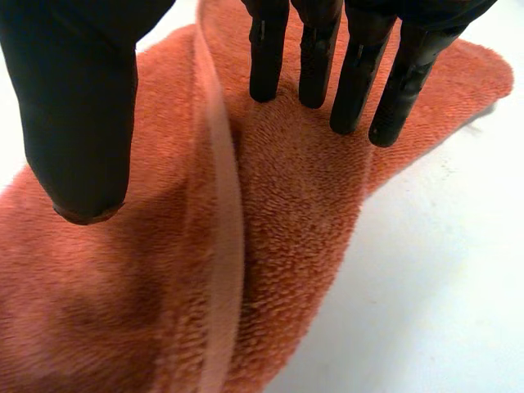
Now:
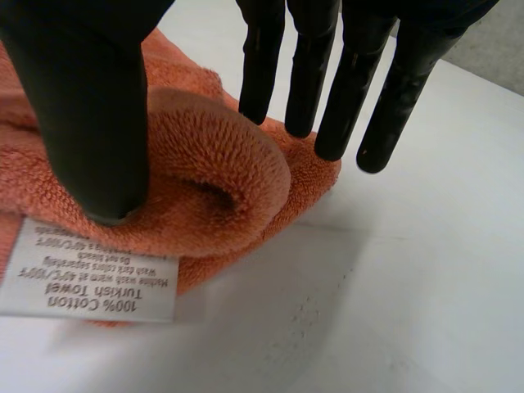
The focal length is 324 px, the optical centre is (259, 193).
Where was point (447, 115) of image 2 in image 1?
out of view
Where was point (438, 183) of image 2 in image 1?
out of view
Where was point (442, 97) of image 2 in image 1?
out of view
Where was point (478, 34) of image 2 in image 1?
out of view
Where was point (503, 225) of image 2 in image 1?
out of view
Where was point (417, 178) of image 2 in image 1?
out of view
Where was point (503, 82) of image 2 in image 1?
out of view
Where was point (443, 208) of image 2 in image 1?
out of view
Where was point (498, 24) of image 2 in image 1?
out of view
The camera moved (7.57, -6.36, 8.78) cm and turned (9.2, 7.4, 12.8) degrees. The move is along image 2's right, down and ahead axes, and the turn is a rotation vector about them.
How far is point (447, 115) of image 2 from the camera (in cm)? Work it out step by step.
Same point in image 1: out of view, so can't triangulate
Depth: about 36.4 cm
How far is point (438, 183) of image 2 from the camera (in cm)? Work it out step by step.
Same point in image 1: out of view, so can't triangulate
Depth: about 25.8 cm
